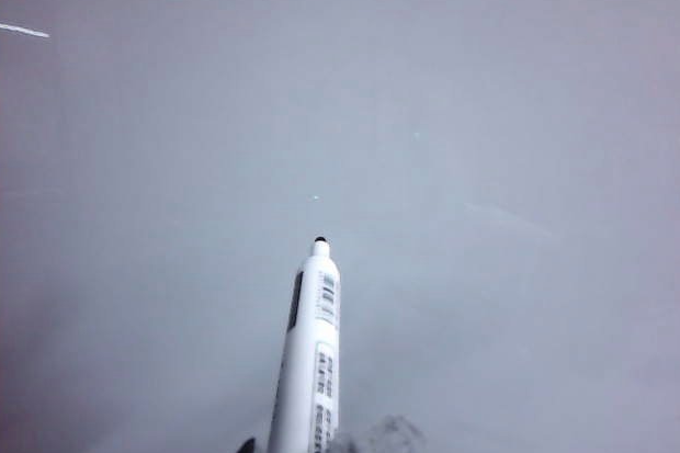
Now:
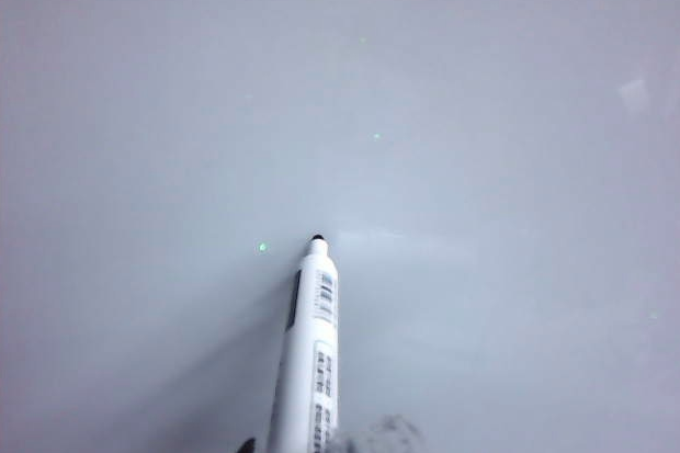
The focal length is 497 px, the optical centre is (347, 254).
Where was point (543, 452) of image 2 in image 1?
out of view
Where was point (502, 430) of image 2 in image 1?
out of view
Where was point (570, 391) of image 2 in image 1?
out of view
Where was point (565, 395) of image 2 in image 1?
out of view
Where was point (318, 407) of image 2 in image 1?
on the gripper
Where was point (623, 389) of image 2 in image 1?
out of view
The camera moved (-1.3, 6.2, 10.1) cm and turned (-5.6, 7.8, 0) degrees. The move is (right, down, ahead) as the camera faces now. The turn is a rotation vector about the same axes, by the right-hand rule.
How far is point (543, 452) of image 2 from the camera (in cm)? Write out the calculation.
Same point in image 1: out of view, so can't triangulate
Depth ≈ 17.4 cm
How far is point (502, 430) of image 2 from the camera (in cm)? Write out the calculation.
Same point in image 1: out of view, so can't triangulate
Depth ≈ 17.7 cm
